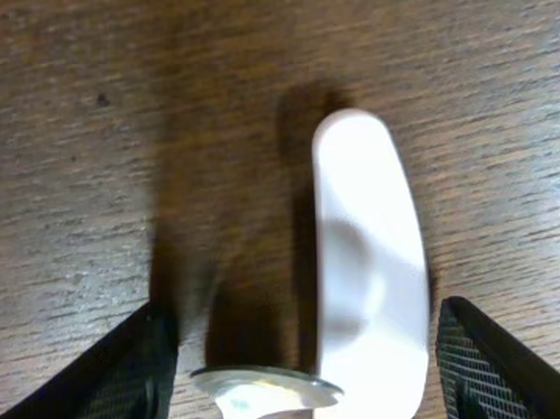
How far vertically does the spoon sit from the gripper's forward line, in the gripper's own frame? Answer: Down: 1.3 cm
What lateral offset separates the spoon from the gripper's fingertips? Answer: Left: 0.9 cm
